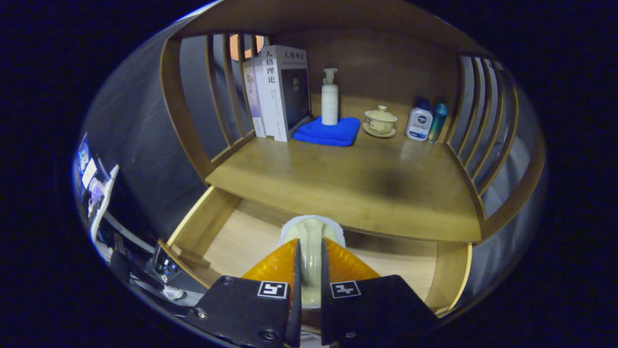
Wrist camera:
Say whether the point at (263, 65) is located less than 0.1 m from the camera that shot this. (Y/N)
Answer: N
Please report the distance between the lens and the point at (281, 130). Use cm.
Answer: 35.5
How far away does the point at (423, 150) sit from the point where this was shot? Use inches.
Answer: 12.8
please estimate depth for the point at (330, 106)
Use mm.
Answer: 379
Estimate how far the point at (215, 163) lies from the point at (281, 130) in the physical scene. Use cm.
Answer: 17.5
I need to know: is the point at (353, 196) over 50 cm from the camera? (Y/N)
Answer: N
